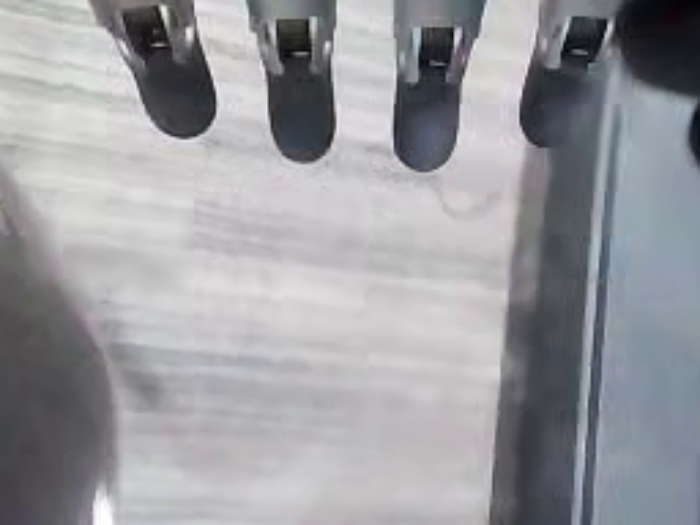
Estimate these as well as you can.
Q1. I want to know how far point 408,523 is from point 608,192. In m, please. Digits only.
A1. 0.281

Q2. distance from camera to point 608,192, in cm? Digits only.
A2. 56.7

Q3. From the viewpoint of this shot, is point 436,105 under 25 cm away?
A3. yes

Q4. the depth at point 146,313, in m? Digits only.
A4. 0.579

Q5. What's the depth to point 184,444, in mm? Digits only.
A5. 577

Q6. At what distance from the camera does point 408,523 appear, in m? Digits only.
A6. 0.612

